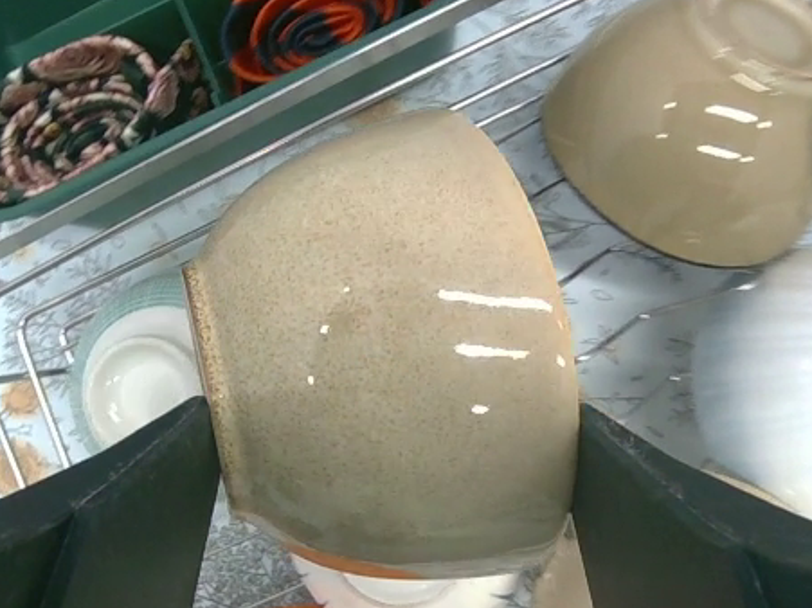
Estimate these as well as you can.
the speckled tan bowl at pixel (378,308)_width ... 68 millimeters.
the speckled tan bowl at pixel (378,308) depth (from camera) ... 129 millimeters.
